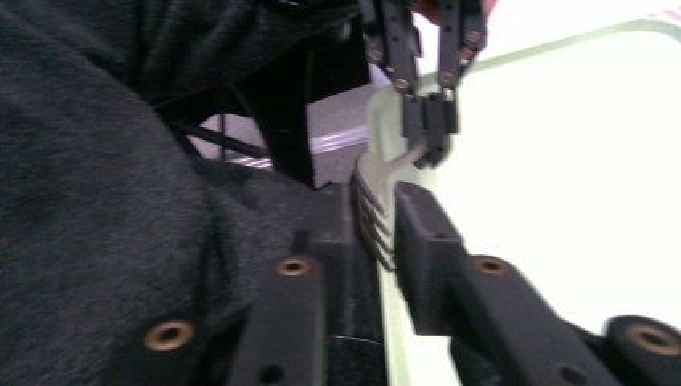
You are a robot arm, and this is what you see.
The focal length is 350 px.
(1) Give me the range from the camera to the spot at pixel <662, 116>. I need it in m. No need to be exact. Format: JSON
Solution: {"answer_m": 0.24}
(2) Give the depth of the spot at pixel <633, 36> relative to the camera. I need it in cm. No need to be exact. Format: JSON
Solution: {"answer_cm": 31}
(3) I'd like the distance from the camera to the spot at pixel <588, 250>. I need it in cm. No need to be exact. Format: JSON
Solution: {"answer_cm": 20}
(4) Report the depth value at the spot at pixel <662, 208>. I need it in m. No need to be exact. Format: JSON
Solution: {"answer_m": 0.20}
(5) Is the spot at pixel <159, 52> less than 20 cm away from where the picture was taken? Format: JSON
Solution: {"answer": false}
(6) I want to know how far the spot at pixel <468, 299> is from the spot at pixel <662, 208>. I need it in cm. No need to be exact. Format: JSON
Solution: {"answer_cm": 22}
